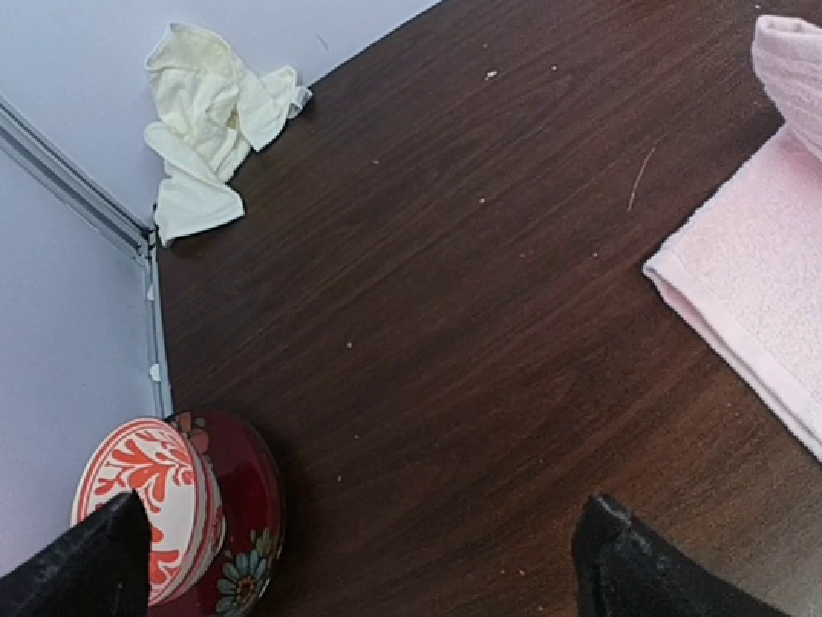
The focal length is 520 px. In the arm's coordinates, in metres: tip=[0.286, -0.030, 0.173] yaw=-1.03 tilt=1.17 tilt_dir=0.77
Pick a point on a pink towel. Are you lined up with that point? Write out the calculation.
Pink towel: at (746, 273)
Spot straight below the gripper: (521, 574)
Gap right in the image: about 0.148 m
Gap up in the image: about 0.119 m
Image right, in the arm's axes = (cos(yaw), sin(yaw)) = (cos(-1.03), sin(-1.03)) = (0.515, -0.857)
Image up, in the arm's axes = (-sin(yaw), cos(yaw)) = (0.857, 0.515)
Move = gap right * image right + gap up * image up = 0.148 * (0.515, -0.857) + 0.119 * (0.857, 0.515) = (0.178, -0.066) m
Goal = tip + move = (0.286, -0.030) + (0.178, -0.066) = (0.464, -0.096) m
Length of the move = sqrt(0.178^2 + (-0.066)^2) = 0.190 m
Lined up (within 0.02 m)? 0.190 >= 0.02, so no
